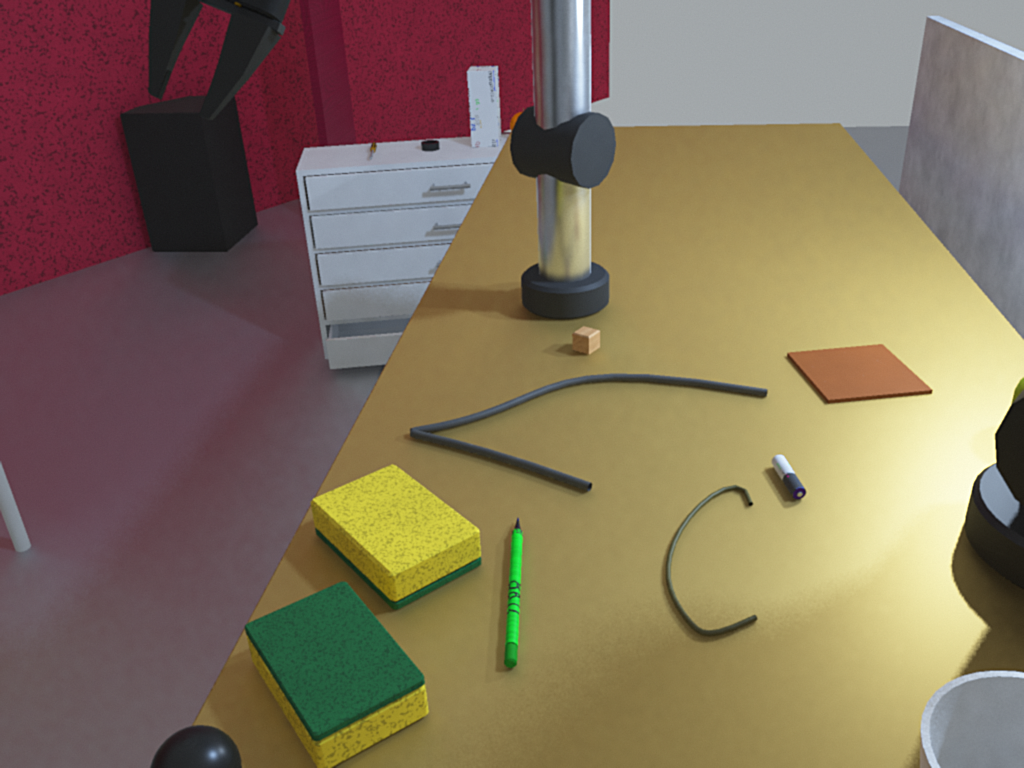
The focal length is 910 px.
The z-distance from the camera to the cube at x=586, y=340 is 868 millimetres.
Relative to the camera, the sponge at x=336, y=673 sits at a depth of 488 millimetres.
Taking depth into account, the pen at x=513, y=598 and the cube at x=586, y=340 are 356 millimetres apart.
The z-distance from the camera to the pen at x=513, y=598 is 565 millimetres.
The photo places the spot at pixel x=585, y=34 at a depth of 843 millimetres.
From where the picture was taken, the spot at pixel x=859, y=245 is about 1104 millimetres away.
